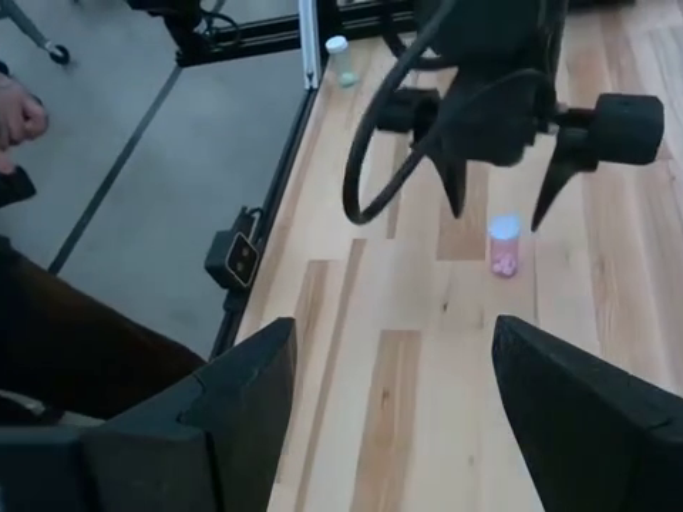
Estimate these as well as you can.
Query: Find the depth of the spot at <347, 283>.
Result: It's about 0.45 m away.
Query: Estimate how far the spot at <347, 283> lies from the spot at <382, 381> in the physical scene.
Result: roughly 0.11 m
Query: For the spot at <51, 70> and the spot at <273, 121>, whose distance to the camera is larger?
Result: That would be the spot at <51, 70>.
